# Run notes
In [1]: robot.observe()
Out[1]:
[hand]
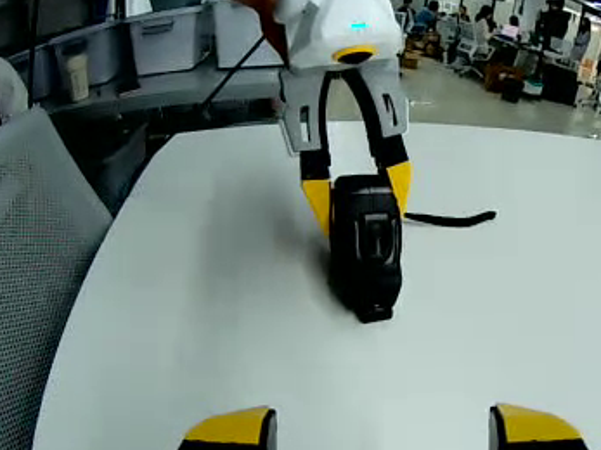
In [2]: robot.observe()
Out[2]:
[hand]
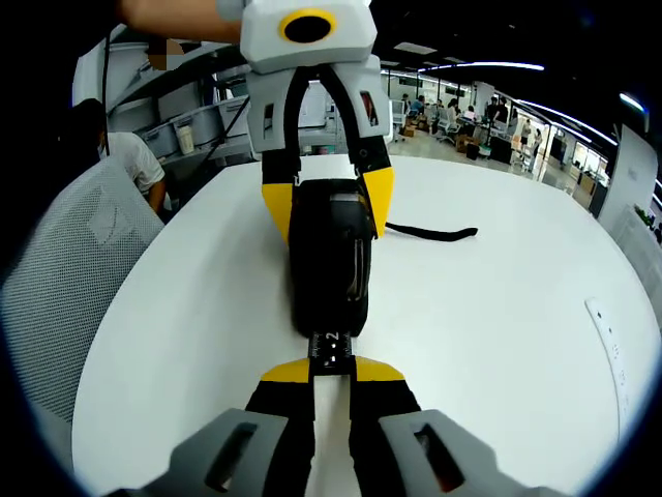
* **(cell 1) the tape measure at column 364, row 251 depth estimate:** 24.3 cm
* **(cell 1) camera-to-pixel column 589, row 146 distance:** 60.6 cm
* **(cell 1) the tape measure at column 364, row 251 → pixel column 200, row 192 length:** 25.3 cm
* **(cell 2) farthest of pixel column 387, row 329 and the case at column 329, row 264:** Pixel column 387, row 329
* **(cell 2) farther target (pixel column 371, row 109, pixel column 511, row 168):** Pixel column 511, row 168
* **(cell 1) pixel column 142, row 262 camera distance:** 32.5 cm
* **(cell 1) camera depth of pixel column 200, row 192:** 42.7 cm
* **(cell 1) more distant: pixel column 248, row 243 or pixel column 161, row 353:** Pixel column 248, row 243
